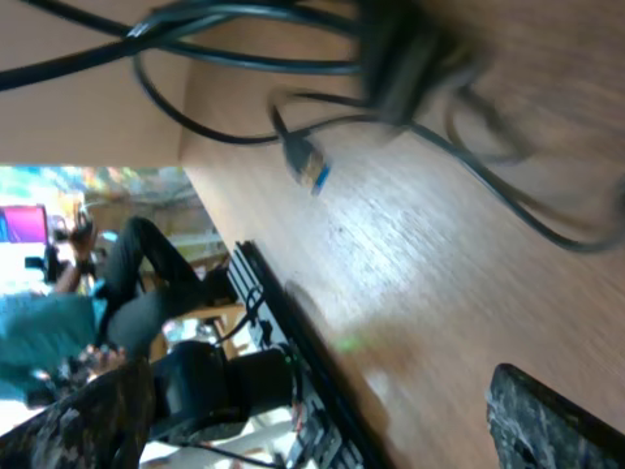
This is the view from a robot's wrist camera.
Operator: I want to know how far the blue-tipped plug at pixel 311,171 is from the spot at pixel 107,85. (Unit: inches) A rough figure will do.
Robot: About 19 inches apart.
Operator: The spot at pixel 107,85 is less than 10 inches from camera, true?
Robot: no
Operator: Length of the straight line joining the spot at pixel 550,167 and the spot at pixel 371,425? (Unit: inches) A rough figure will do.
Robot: That's roughly 11 inches.
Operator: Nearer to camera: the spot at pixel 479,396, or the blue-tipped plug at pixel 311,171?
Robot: That would be the spot at pixel 479,396.
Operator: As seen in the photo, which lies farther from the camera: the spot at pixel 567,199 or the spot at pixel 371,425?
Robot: The spot at pixel 371,425, by depth.
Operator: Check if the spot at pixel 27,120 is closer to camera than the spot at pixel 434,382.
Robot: no
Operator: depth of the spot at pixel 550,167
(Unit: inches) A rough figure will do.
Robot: Close to 10 inches.
